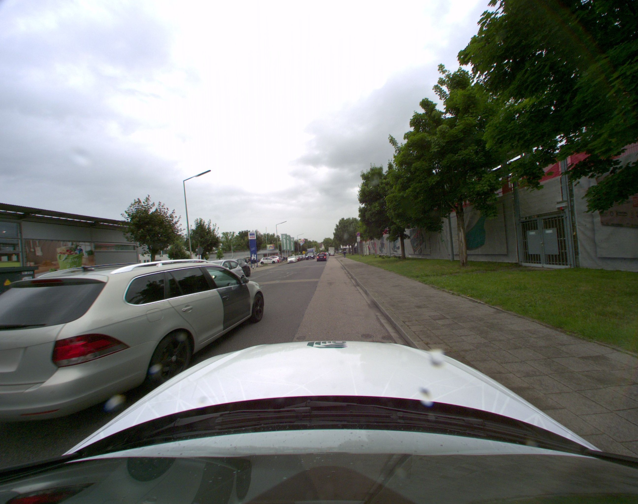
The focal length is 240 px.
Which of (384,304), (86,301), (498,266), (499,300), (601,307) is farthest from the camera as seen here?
(498,266)

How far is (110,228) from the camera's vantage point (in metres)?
18.3

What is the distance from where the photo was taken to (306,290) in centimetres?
955

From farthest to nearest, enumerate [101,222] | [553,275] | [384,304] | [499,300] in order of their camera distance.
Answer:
[101,222] > [553,275] > [384,304] > [499,300]

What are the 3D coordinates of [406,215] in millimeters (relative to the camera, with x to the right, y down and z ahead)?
(4492, -1872, 12953)

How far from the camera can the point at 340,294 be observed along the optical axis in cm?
837

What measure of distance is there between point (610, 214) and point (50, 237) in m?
26.2

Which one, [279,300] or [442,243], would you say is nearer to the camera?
[279,300]

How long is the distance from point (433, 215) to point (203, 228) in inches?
971

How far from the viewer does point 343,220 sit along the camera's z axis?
66.9 metres

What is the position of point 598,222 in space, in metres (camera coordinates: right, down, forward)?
(8.83, -0.89, 7.67)

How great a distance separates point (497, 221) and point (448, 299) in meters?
9.01

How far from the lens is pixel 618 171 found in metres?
4.52

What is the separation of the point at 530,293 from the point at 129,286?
24.1 ft

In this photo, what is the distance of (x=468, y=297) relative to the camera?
5.90 meters

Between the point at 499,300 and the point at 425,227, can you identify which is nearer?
the point at 499,300

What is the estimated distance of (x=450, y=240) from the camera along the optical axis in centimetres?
1554

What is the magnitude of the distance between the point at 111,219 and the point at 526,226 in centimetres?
2474

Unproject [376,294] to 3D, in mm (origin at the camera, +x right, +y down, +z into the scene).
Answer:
(1677, 1371, 7577)

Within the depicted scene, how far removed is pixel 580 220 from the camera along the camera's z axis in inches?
323

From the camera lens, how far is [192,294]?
129 inches

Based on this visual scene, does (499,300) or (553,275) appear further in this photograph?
(553,275)

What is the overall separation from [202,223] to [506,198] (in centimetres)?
2778
